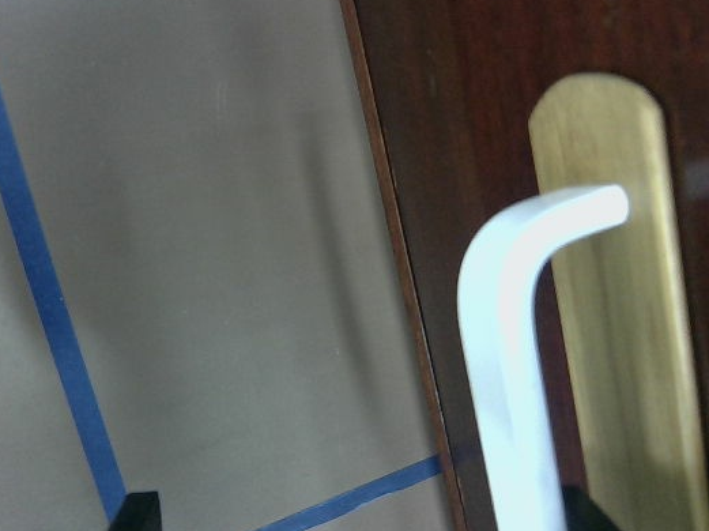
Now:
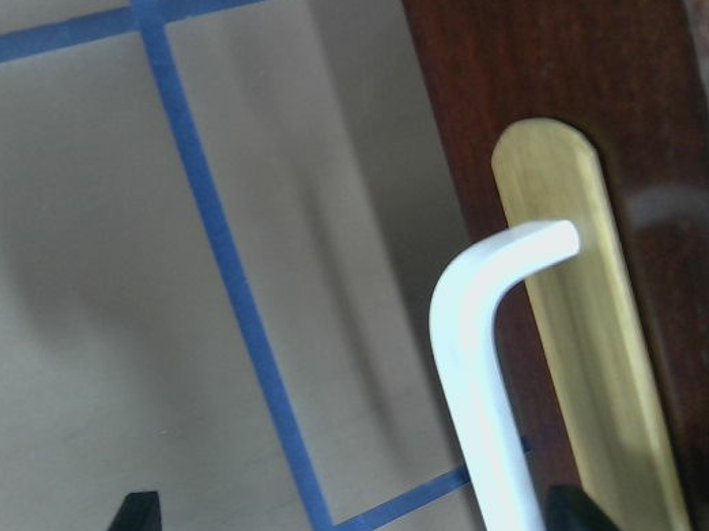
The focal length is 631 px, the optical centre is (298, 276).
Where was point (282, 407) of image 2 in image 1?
[99, 441]
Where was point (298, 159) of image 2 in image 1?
[133, 165]
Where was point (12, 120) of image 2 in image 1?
out of view
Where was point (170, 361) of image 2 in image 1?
out of view
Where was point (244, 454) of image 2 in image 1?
[50, 491]
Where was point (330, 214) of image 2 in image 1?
[168, 228]
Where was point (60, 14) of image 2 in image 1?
out of view
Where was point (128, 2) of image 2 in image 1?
out of view
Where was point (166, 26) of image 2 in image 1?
out of view
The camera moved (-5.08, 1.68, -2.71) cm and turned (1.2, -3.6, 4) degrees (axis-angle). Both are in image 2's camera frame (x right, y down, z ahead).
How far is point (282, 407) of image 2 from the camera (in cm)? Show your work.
Same point in image 1: (99, 441)
Lens distortion: small
Without the rotation = (99, 441) rotated by (-1.2, 3.6, -4) degrees = (153, 464)
Parallax in x = 153 - 282 = -129 px
Pixels from centre = 153 - 298 = -145 px
Depth = (focal length * move right - pixels from centre * move ahead) / parallax = (631 * (-5.08) - (-145) * (-2.71)) / (-129) = (-3205.48 - 392.95) / (-129) = -3598.43 / (-129) = 27.9 cm
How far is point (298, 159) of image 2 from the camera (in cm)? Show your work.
Same point in image 1: (133, 165)
Lens distortion: small
Without the rotation = (133, 165) rotated by (-1.2, 3.6, -4) degrees = (168, 190)
Parallax in x = 168 - 298 = -130 px
Pixels from centre = 168 - 298 = -130 px
Depth = (focal length * move right - pixels from centre * move ahead) / parallax = (631 * (-5.08) - (-130) * (-2.71)) / (-130) = (-3205.48 - 352.3) / (-130) = -3557.78 / (-130) = 27.4 cm
